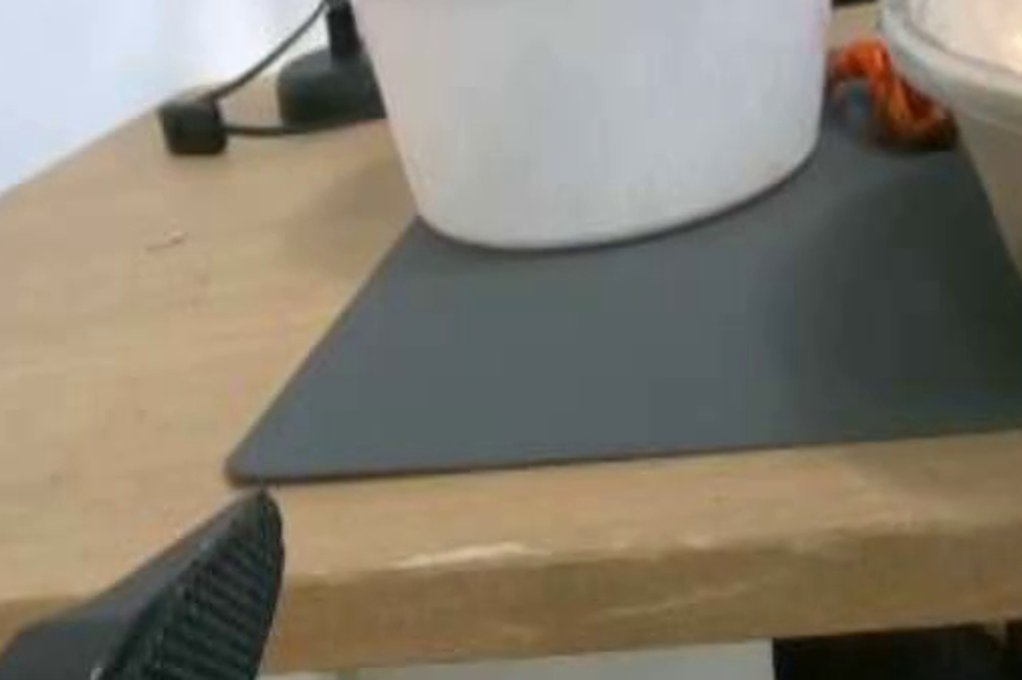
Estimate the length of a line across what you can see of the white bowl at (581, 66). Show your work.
True size ≈ 17.7 cm
Opposite edges: (387, 105), (827, 19)
Apparent size = √((827 - 387)² + (105 - 19)²) = 448 px
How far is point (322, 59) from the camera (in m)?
0.695
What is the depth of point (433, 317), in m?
0.350
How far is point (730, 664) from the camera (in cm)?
105.6
